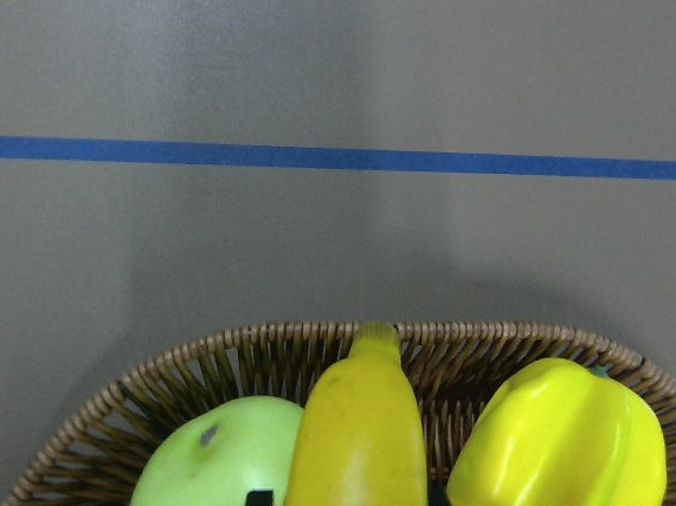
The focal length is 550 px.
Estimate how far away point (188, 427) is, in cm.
19.8
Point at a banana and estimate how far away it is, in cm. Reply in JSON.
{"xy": [359, 455], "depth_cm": 12.7}
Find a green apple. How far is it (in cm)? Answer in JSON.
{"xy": [232, 452], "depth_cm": 17.8}
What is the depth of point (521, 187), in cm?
27.6
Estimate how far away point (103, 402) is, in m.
0.19
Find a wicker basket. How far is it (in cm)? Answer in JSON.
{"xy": [456, 363], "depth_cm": 22.8}
